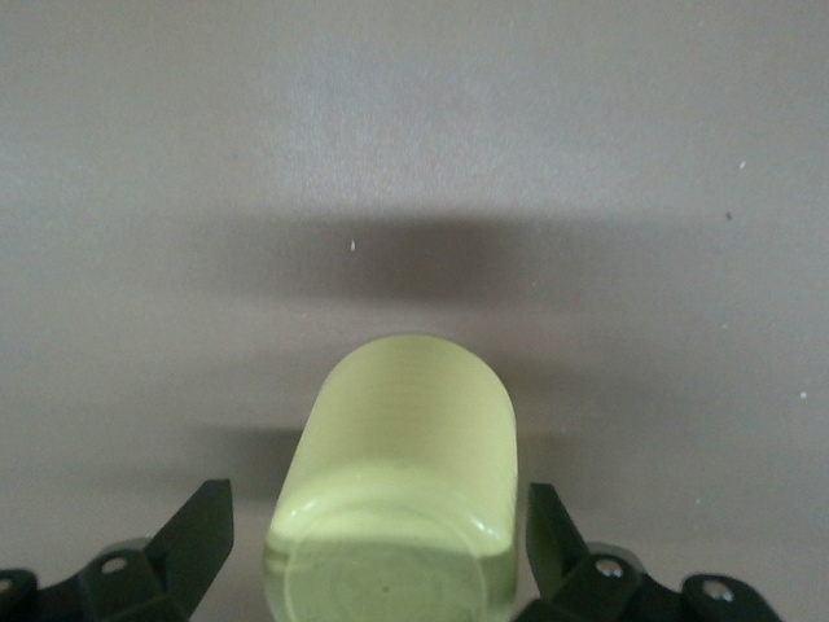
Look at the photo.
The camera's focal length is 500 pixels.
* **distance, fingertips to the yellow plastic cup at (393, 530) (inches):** 3
